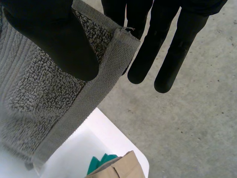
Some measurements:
**Question:** If you measured from the camera, would the point at 185,79 or the point at 31,172 be closer?
**Answer:** point at 31,172

**Question:** closest to cam between the point at 211,107 and the point at 48,167?
**Answer:** point at 48,167

**Question:** Quick check: how far is the point at 94,163 from the point at 187,91 (centimetres)? Just the number.
**Answer:** 46.1

